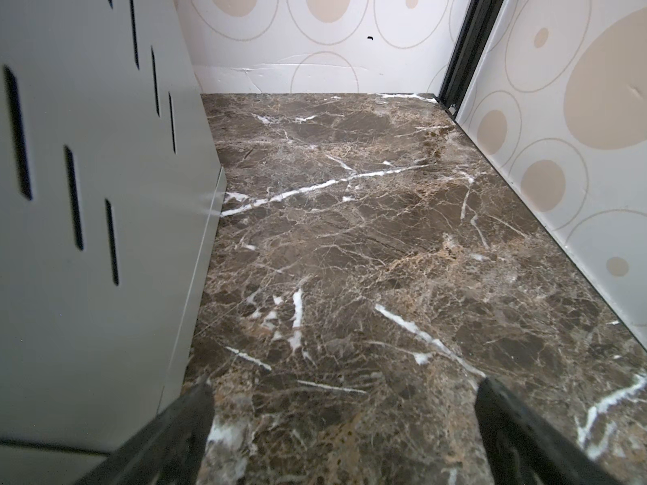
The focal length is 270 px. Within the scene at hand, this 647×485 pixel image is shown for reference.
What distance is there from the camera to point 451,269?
0.21 metres

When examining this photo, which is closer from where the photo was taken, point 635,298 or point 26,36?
point 26,36

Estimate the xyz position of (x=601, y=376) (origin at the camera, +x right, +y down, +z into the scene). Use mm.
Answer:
(180, 81, 160)

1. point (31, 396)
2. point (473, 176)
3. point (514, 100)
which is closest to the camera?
point (31, 396)

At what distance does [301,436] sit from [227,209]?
168 millimetres

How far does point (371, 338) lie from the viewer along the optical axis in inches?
6.82

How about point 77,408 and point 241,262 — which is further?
point 241,262

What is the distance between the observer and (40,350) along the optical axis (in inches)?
3.07

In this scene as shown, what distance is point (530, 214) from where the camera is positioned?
24.5 cm

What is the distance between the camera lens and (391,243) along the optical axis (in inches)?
8.63

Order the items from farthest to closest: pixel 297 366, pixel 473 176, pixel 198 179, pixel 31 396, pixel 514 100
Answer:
pixel 514 100
pixel 473 176
pixel 198 179
pixel 297 366
pixel 31 396

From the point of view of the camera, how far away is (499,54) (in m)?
0.35

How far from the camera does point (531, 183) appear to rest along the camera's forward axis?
1.049ft

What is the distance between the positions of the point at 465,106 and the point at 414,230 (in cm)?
31.9

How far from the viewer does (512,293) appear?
7.65 inches

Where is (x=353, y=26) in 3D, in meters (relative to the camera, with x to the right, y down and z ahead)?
(0.042, -0.272, 0.359)

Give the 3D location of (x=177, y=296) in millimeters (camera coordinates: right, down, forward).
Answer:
(-79, 28, 156)

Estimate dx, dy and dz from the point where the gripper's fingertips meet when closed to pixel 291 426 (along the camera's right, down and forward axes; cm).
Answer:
(-2.3, 4.1, 5.0)

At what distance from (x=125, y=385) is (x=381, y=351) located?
4.98 inches

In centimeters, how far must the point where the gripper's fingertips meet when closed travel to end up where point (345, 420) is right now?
6.5

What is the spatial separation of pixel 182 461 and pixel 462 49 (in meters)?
0.50

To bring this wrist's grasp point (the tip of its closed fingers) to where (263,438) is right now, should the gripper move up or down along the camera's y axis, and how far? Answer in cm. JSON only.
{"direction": "down", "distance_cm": 4.4}

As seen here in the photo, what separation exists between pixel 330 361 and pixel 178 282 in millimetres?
96

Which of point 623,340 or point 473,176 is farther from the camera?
point 473,176

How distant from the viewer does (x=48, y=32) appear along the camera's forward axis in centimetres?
8.3

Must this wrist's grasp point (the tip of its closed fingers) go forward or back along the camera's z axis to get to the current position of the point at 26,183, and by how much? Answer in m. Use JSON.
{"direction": "back", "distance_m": 0.019}
